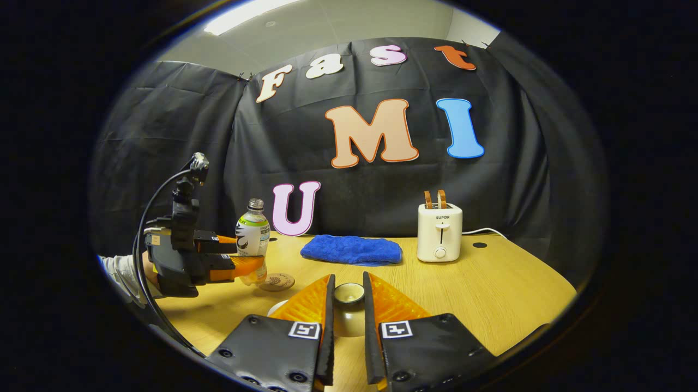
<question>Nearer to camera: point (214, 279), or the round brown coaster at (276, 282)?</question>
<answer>point (214, 279)</answer>
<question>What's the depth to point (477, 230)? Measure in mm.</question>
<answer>roughly 570 mm</answer>
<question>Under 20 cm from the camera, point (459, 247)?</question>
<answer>no</answer>
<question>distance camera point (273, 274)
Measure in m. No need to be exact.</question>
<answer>roughly 0.40 m</answer>
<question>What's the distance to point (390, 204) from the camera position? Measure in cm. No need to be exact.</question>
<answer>roughly 71 cm</answer>
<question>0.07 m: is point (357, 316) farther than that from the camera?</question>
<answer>yes</answer>
